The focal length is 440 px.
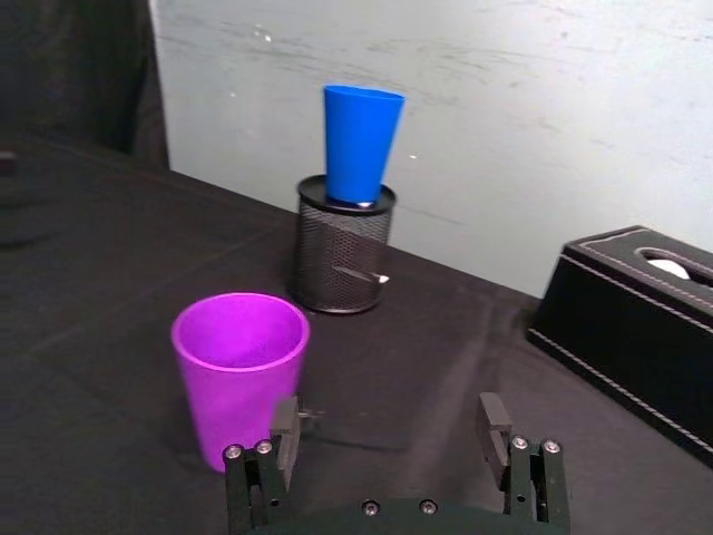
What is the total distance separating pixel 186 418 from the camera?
260 mm

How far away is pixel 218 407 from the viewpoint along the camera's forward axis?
198 millimetres

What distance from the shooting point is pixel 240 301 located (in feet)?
0.78

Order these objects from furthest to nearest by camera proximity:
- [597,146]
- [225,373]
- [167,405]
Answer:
[597,146] → [167,405] → [225,373]

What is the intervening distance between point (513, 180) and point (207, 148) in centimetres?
66.7

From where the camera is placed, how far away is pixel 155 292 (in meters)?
0.37

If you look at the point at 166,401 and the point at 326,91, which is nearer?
the point at 166,401

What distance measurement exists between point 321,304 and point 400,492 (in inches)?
6.88

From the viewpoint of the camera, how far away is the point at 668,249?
364 millimetres

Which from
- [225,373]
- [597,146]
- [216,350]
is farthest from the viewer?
[597,146]

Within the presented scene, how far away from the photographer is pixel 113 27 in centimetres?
85.9

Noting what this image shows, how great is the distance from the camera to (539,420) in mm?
301

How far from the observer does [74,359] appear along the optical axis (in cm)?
29.0

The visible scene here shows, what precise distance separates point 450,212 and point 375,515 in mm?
685

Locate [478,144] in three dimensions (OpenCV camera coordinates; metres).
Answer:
(0.192, -0.194, 0.685)

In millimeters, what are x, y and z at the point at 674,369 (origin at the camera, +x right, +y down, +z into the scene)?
(213, 68, 290)

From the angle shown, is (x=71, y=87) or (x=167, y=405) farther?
(x=71, y=87)

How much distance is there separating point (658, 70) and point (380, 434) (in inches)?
22.48

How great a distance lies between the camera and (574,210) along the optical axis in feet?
2.13

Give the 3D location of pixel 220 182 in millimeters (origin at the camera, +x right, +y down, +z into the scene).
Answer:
(-311, -198, 1005)

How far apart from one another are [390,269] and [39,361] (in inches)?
12.29

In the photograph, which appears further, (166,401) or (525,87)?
(525,87)

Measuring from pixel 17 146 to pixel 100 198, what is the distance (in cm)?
25.1
